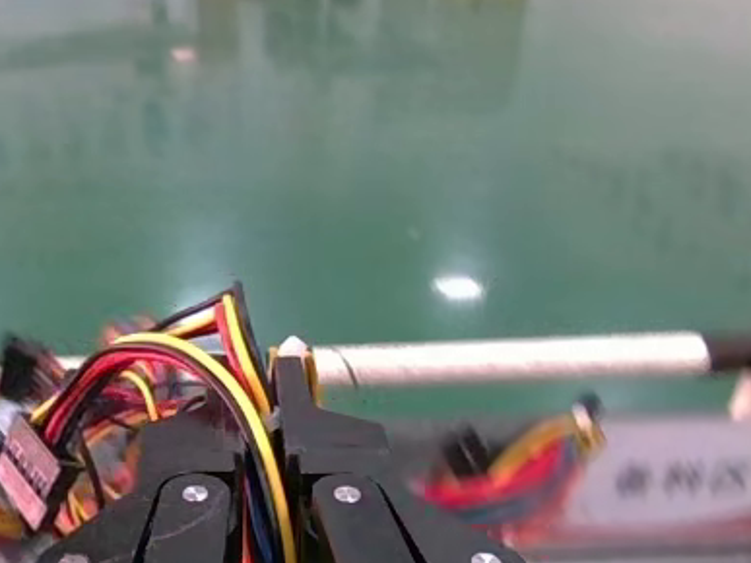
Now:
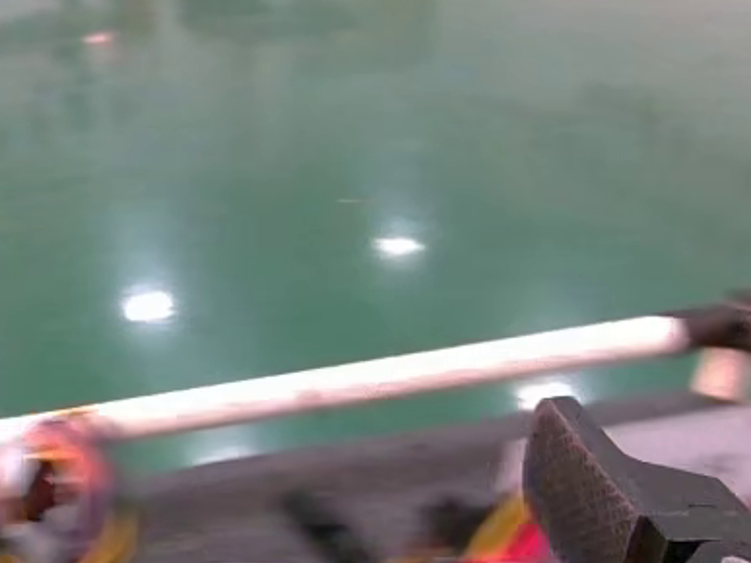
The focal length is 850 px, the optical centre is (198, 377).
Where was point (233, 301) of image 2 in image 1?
[286, 317]
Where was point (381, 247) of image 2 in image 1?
[440, 282]
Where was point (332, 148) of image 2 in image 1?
[400, 181]
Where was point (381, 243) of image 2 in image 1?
[441, 279]
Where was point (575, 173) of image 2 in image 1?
[641, 230]
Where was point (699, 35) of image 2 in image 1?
out of view
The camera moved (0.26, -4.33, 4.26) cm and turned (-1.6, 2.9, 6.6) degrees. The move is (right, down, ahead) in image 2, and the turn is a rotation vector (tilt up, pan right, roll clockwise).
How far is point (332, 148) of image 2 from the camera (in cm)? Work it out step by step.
Same point in image 1: (400, 181)
Lens distortion: small
Corrected for the turn = (400, 181) rotated by (1.6, -2.9, -6.6) degrees = (331, 139)
Disparity in y = 139 - 148 = -9 px, too small to triangulate
Depth by eye: about 279.0 cm
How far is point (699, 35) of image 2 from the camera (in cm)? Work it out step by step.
Same point in image 1: out of view, so can't triangulate
Depth by eye: about 338.8 cm
